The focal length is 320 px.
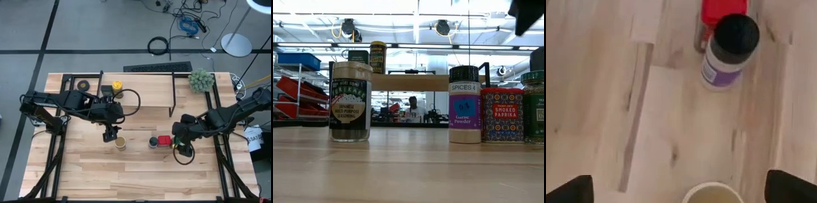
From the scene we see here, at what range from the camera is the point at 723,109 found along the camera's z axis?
1.372 ft

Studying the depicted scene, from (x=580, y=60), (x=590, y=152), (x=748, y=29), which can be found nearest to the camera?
(x=748, y=29)

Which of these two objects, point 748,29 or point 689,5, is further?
point 689,5

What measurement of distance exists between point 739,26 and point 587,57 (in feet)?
0.67

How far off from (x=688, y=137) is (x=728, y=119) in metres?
0.06

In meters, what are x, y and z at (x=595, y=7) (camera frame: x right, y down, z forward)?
(-0.118, -0.127, 0.445)

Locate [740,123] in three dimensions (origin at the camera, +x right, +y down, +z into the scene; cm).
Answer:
(7.3, 2.8, 41.5)

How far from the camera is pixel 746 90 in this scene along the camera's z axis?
1.401ft

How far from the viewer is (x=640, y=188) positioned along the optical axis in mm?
383

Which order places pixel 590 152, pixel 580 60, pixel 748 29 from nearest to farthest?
1. pixel 748 29
2. pixel 590 152
3. pixel 580 60

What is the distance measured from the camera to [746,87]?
0.43 m

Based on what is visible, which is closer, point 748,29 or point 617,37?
point 748,29

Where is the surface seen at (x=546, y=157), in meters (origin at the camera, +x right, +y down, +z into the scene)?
(-0.169, 0.069, 0.385)

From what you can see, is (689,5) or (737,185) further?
(689,5)

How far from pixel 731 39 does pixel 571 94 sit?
0.703 feet

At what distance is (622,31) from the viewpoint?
0.44 metres

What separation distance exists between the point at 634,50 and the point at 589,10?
0.09 m

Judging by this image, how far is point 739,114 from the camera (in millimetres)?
418

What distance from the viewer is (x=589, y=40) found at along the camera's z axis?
431mm

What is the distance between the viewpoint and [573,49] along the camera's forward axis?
0.43 metres

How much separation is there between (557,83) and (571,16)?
96 millimetres

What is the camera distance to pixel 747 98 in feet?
1.39

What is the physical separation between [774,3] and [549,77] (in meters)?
0.32
